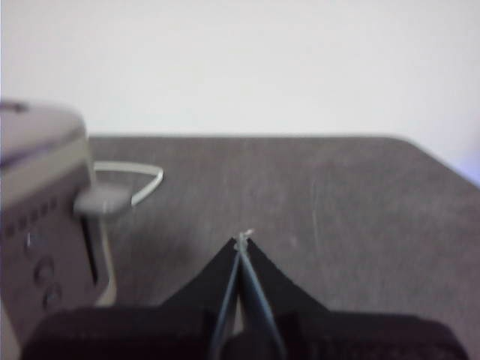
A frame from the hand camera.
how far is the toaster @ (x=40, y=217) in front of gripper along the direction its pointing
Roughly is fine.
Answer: about 2 in
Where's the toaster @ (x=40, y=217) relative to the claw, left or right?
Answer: left
